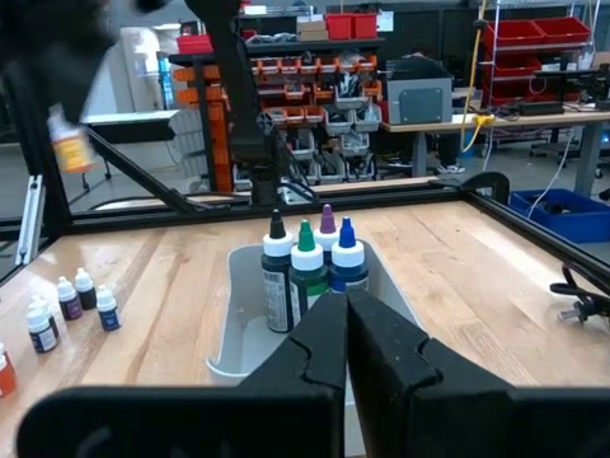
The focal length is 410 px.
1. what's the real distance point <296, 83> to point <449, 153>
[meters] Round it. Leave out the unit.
1.94
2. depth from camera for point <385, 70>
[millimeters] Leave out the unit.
2250
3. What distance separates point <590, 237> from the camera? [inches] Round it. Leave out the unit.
94
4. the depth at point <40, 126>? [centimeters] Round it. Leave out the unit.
64
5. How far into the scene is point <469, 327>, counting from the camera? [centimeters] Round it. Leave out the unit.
40
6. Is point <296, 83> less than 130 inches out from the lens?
Yes
